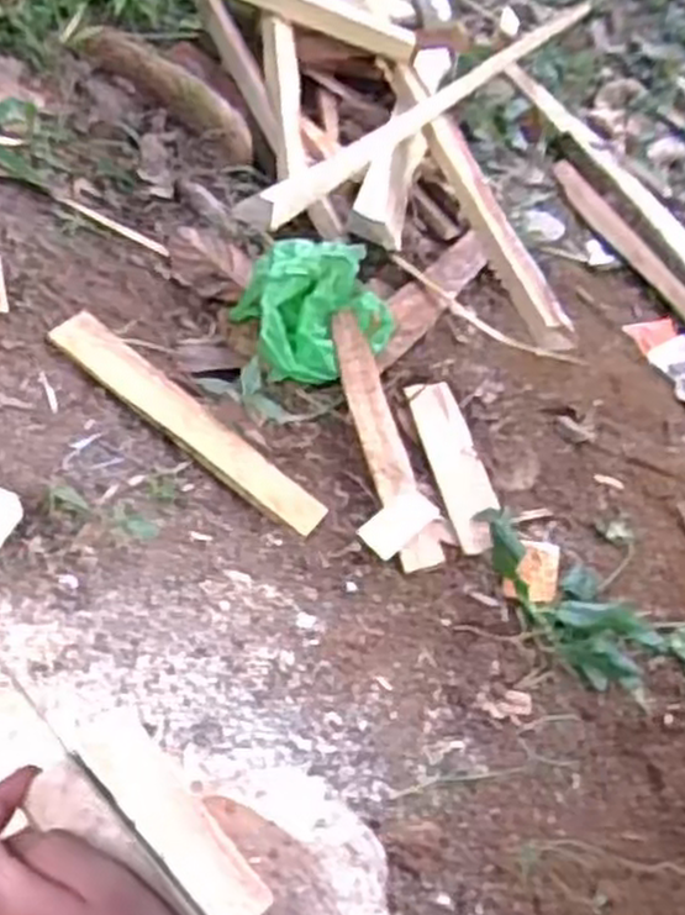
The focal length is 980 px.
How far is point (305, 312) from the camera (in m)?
0.957
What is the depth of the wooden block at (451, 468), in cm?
95.2
